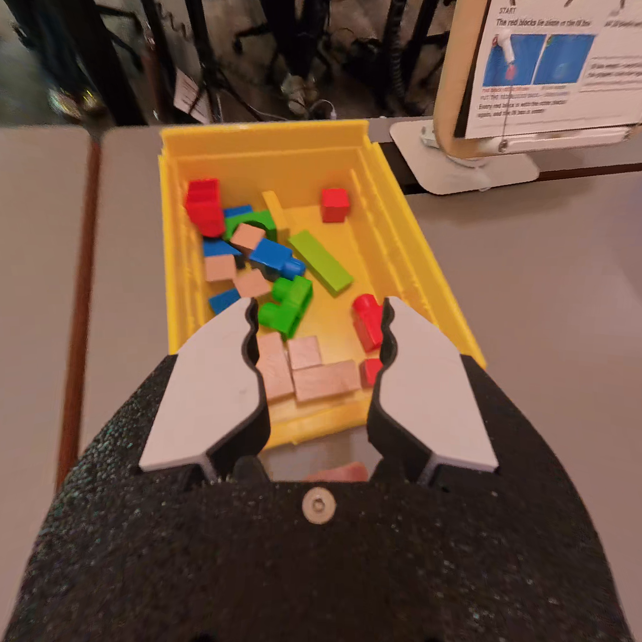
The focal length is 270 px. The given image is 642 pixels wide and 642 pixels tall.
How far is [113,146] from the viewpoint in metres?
0.372

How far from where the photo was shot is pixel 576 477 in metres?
0.271

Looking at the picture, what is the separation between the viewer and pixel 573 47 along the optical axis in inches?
10.61

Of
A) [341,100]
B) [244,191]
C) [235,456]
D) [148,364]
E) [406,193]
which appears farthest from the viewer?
[341,100]

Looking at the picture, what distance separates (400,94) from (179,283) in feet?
6.266

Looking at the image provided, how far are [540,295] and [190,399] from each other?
0.435 metres

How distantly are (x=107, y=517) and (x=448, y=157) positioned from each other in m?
0.550

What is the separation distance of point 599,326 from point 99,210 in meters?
0.644

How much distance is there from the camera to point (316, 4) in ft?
3.806

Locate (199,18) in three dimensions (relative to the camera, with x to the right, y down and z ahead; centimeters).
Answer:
(-45.3, -112.7, 100.3)

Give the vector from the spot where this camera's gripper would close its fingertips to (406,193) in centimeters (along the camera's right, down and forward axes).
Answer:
(12.9, -18.3, 26.6)

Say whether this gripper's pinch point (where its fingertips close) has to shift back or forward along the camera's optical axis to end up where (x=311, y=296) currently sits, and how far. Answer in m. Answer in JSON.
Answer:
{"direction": "forward", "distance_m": 0.160}

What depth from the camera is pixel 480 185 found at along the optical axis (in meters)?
0.418

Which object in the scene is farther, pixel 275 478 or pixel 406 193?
pixel 406 193

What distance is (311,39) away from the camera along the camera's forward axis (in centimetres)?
139.1

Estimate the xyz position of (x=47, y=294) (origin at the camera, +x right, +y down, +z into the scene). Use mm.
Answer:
(-280, -27, 276)

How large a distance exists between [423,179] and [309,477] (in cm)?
43.0

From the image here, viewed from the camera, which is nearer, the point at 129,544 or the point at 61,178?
the point at 129,544

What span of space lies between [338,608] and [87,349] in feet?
1.062

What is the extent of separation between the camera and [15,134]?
0.351 metres

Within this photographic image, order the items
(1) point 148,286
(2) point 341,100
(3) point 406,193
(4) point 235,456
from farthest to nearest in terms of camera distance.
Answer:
(2) point 341,100 > (3) point 406,193 > (1) point 148,286 > (4) point 235,456

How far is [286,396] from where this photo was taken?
0.250 meters

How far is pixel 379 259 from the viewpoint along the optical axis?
0.299m

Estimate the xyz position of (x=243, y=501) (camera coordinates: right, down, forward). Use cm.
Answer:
(-1.4, 3.3, 4.9)

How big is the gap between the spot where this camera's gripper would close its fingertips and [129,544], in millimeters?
114

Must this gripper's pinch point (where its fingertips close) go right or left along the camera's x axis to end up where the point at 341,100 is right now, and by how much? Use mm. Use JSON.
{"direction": "right", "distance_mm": 132}

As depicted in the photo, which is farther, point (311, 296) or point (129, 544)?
point (311, 296)
